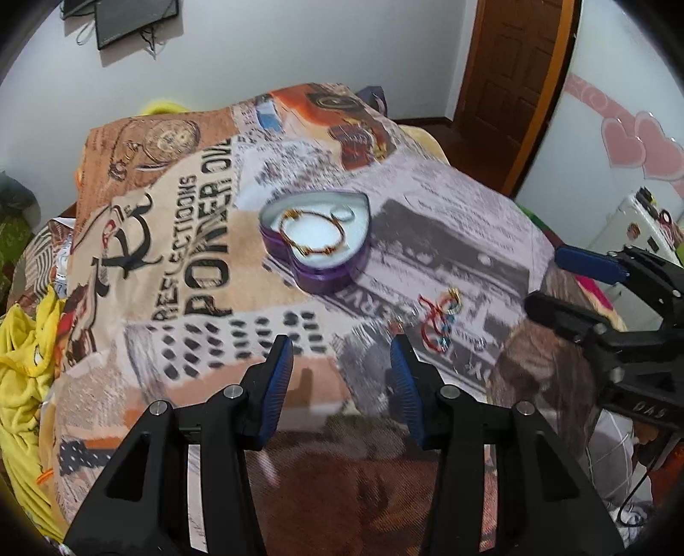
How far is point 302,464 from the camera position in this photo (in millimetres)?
108

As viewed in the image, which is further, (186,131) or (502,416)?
(186,131)

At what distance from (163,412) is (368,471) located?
10.8 cm

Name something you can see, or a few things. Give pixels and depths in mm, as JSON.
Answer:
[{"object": "printed bedspread", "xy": [179, 239], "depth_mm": 232}, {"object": "purple heart-shaped tin", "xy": [318, 245], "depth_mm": 206}]

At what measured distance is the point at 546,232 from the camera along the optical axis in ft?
0.886

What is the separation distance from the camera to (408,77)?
4.602 ft

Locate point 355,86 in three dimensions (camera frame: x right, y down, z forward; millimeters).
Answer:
(80, -1168, 1316)

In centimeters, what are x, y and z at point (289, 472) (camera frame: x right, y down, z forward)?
(-2.7, 10.0, 10.3)

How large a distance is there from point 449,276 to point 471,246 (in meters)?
0.051

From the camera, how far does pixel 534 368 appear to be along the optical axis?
6.10 inches

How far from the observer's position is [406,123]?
1751 mm

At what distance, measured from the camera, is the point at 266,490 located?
0.095 m

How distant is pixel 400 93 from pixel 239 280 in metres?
1.879

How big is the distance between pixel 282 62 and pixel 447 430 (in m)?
1.521

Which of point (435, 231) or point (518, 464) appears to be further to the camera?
point (435, 231)

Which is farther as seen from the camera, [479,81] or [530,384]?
[479,81]

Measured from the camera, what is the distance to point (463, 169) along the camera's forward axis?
1.461m

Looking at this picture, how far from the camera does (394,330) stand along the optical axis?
0.186 meters
